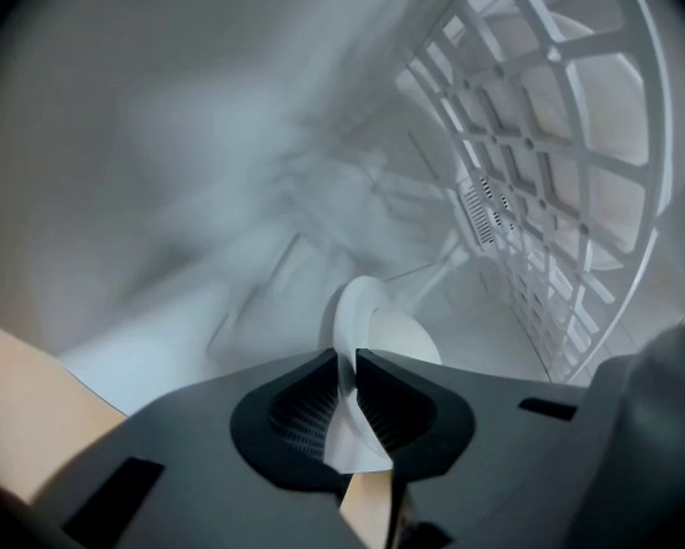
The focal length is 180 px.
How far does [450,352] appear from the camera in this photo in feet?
0.889

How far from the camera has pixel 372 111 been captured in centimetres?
12.4

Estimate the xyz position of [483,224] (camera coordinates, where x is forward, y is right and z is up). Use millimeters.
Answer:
(183, 168, 57)

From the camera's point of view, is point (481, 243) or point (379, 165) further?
point (481, 243)

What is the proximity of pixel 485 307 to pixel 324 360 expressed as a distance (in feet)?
0.975

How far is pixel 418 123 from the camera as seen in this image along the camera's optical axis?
0.422ft

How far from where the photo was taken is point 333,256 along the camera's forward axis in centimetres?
19.9

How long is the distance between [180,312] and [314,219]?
149mm

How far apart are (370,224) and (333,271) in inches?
2.60

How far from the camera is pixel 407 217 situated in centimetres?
19.0

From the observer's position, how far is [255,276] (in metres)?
0.114

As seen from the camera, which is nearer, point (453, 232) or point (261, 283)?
point (261, 283)

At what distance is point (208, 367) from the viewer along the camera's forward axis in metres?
0.071

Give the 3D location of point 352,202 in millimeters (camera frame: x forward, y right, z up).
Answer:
(184, 10, 75)

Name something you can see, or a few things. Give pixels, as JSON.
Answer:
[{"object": "white wire shelf", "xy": [546, 197]}, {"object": "white plate", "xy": [352, 320]}]

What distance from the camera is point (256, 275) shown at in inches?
4.53

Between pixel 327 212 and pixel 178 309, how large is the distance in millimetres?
159

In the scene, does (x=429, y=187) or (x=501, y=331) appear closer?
(x=429, y=187)
